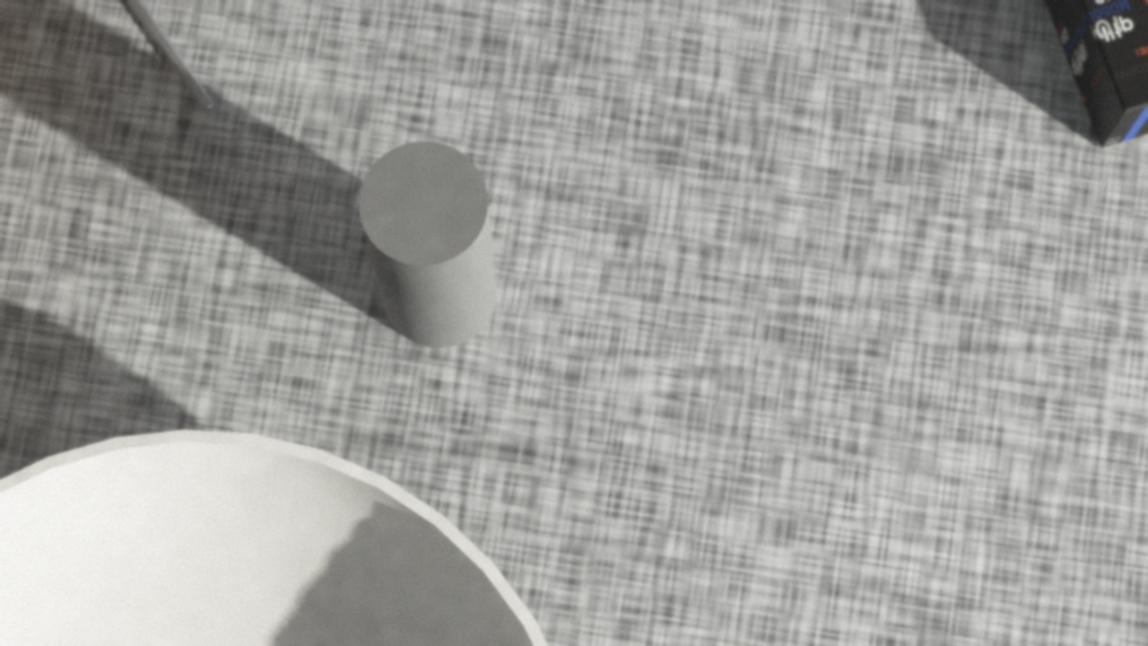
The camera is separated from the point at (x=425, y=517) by 64.3 cm.
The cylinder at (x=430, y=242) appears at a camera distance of 62.7 cm.
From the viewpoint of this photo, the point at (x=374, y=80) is 72.6 cm away.
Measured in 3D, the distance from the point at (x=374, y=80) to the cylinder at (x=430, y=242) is 11.2 cm.
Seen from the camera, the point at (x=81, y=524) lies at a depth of 66.8 cm.
